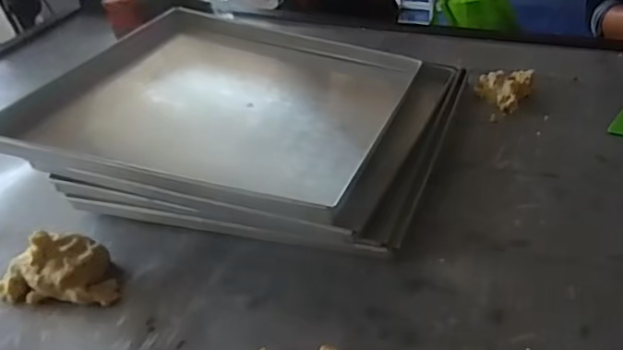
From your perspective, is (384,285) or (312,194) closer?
(384,285)

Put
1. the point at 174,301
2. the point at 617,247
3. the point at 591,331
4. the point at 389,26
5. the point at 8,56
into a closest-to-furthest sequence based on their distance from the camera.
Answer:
the point at 591,331, the point at 617,247, the point at 174,301, the point at 8,56, the point at 389,26

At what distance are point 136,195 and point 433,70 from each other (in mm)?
540

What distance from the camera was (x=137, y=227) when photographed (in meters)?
0.884

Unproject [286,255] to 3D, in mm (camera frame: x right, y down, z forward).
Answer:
(-29, 109, 787)

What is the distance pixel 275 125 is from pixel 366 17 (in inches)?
36.35

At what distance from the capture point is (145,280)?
2.603 ft

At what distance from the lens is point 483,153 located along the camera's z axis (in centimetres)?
87.8

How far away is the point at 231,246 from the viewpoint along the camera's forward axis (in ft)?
2.706

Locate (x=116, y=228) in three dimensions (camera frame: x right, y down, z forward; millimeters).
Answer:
(-266, 80, 887)

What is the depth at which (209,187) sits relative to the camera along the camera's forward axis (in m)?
0.807

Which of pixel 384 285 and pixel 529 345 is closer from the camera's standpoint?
pixel 529 345

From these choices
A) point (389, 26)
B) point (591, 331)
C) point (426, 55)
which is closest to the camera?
point (591, 331)

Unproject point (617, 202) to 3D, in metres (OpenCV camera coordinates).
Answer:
(0.435, 0.037, 0.742)

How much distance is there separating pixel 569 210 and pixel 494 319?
0.755 feet

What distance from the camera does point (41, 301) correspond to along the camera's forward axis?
0.788 m

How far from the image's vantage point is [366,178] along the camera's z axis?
80.0 cm

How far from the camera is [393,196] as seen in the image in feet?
2.593

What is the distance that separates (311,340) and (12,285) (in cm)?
39.7

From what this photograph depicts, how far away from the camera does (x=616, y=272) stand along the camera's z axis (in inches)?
25.06

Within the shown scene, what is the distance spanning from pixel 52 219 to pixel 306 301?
0.417 m

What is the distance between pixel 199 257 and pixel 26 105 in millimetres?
361
